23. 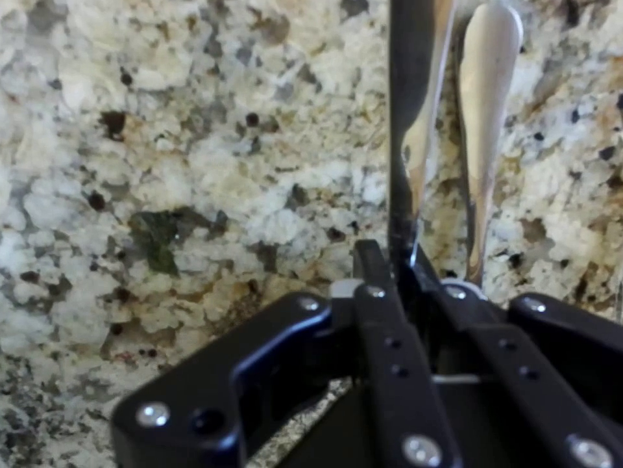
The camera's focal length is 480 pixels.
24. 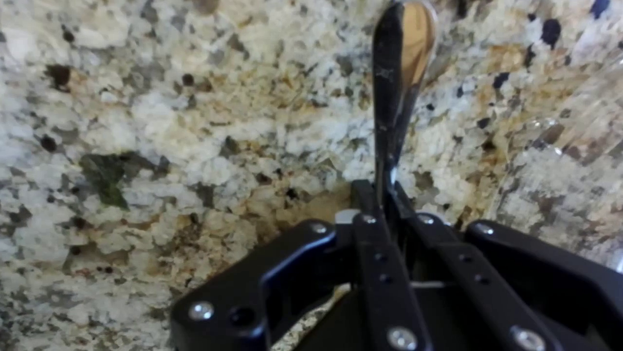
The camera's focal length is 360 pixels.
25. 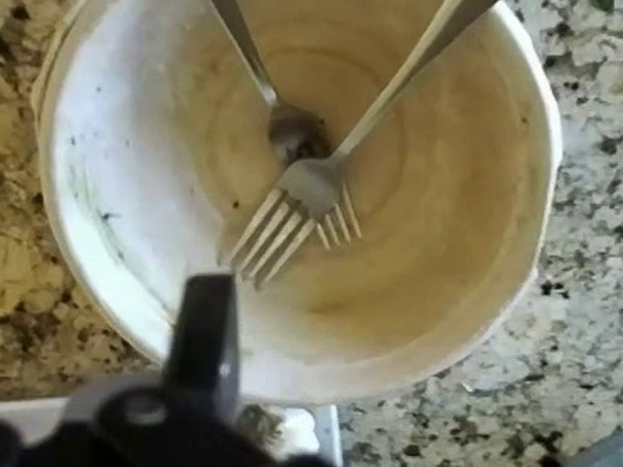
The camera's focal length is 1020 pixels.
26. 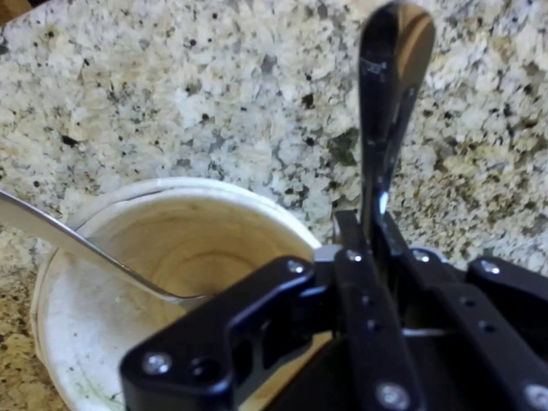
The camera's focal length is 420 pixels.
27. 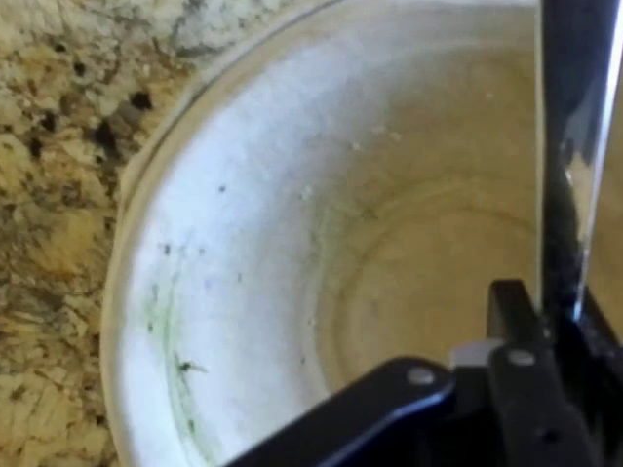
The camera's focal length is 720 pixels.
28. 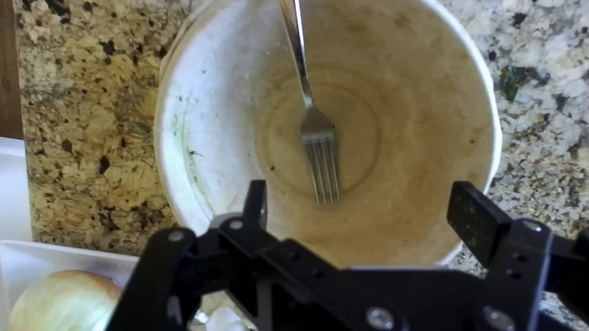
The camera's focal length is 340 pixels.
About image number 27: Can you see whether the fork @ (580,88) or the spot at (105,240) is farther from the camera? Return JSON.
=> {"result": "spot at (105,240)"}
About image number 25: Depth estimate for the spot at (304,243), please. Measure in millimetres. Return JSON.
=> {"result_mm": 476}
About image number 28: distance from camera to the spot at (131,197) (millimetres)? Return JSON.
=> {"result_mm": 315}
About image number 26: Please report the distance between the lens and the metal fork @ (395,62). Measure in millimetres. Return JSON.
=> {"result_mm": 128}
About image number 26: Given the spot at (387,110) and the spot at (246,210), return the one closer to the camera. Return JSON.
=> {"result": "spot at (387,110)"}
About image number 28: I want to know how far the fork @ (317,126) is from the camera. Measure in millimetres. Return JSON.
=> {"result_mm": 243}
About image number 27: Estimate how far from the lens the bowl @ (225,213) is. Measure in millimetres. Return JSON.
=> {"result_mm": 224}
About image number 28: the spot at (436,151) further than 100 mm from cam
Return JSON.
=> {"result": true}
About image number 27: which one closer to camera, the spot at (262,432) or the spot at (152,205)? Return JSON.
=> {"result": "spot at (152,205)"}
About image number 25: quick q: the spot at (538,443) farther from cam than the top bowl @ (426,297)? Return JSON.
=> {"result": true}
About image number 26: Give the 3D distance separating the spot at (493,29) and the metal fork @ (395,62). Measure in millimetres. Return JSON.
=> {"result_mm": 205}
